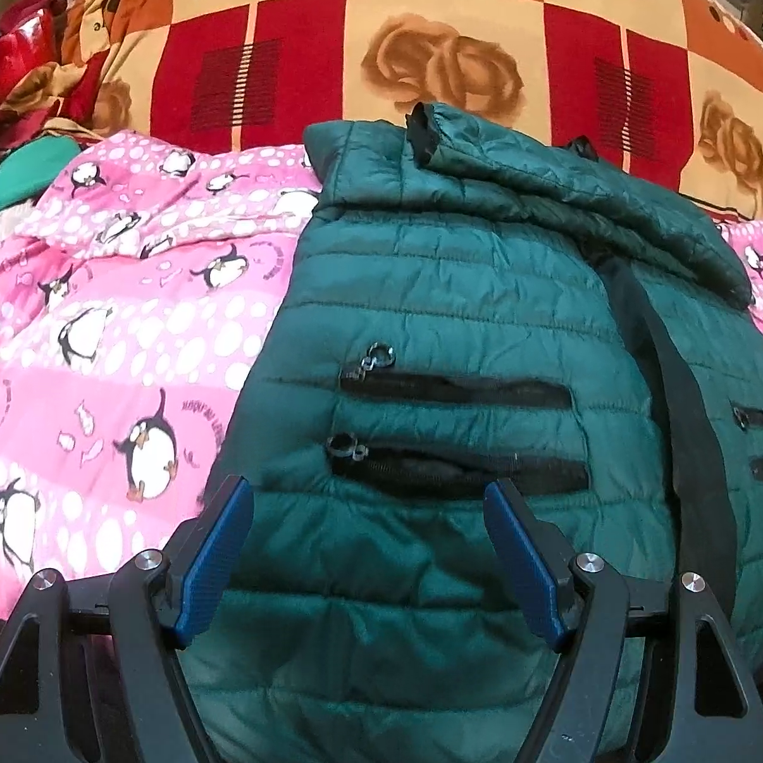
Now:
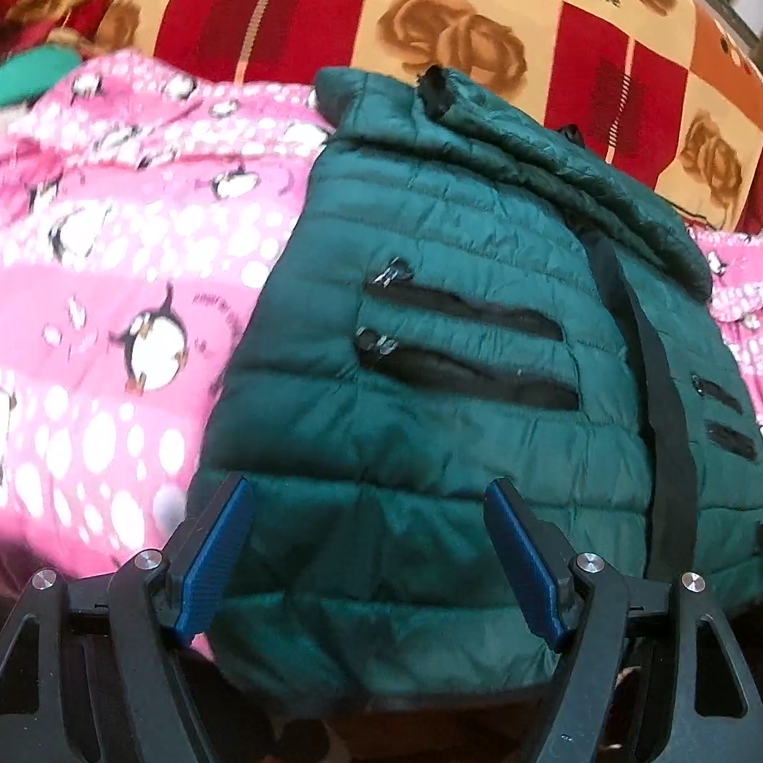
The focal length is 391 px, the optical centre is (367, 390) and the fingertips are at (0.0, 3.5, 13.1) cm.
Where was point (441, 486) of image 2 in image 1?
[415, 596]
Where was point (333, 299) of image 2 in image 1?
[307, 402]
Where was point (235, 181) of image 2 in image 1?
[225, 268]
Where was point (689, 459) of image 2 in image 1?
[727, 513]
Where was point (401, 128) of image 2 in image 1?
[385, 183]
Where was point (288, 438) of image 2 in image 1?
[258, 553]
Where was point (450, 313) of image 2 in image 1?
[435, 400]
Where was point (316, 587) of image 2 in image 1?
[290, 686]
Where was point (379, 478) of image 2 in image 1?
[349, 591]
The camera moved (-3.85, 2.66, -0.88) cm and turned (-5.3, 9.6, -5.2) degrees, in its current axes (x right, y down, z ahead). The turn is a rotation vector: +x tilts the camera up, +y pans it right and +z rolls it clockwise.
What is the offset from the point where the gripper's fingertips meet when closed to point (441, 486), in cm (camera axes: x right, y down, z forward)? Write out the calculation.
Match in image 1: (415, 596)
Lens distortion: large, but it has little effect on this depth
Corrected for the turn = (415, 596) rotated by (5.3, -9.6, 5.2) degrees = (332, 552)
Disparity in x = 332 - 441 = -109 px
Pixels from centre = 332 - 367 = -35 px
Depth = (focal length × move right - pixels from centre × move ahead) / disparity = (391 × (-3.85) - (-35) × (-0.88)) / (-109) = (-1505.35 - 30.8) / (-109) = -1536.15 / (-109) = 14.1 cm
Right of the camera ≈ 2.8 cm
Down from the camera ≈ 3.6 cm
Offset = (right, down, depth) - fingertips = (2.8, 3.6, 14.1) - (0.0, 3.5, 13.1) = (2.8, 0.1, 1.0) cm
Is that point where the fingertips would close? maybe
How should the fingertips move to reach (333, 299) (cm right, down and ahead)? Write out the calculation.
Match in image 1: (307, 402)
Lens distortion: small
Corrected for the turn = (307, 402) rotated by (5.3, -9.6, 5.2) degrees = (238, 357)
Disparity in x = 238 - 333 = -95 px
Pixels from centre = 238 - 367 = -129 px
Depth = (focal length × move right - pixels from centre × move ahead) / disparity = (391 × (-3.85) - (-129) × (-0.88)) / (-95) = (-1505.35 - 113.52) / (-95) = -1618.87 / (-95) = 17.0 cm
Right of the camera = (x - centre x) × depth / focal length = (333 - 367) × 17.0 / 391 = -1.5 cm
Down from the camera = (y - centre y) × depth / focal length = (299 - 390) × 17.0 / 391 = -4.0 cm
Offset = (right, down, depth) - fingertips = (-1.5, -4.0, 17.0) - (0.0, 3.5, 13.1) = (-1.5, -7.5, 3.9) cm
Is that point where the fingertips would close? no
